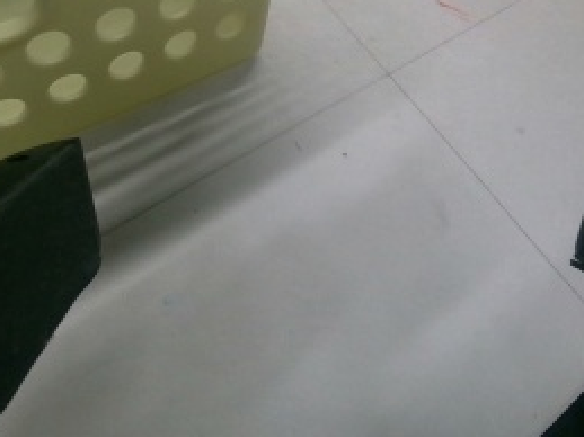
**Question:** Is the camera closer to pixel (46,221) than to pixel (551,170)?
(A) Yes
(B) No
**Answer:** (A) Yes

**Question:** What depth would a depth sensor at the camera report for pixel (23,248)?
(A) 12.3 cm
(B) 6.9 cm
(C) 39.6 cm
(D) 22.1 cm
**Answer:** (B) 6.9 cm

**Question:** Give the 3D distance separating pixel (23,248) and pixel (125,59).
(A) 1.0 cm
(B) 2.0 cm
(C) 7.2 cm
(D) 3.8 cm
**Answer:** (C) 7.2 cm

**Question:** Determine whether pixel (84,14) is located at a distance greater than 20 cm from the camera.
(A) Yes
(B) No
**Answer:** (B) No

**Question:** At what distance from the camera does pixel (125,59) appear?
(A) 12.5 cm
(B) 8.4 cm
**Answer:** (A) 12.5 cm

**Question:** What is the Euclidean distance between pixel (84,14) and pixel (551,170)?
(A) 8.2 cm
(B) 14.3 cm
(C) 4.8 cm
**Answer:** (B) 14.3 cm

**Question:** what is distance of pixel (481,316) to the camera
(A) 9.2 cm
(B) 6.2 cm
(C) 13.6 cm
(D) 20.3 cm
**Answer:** (C) 13.6 cm

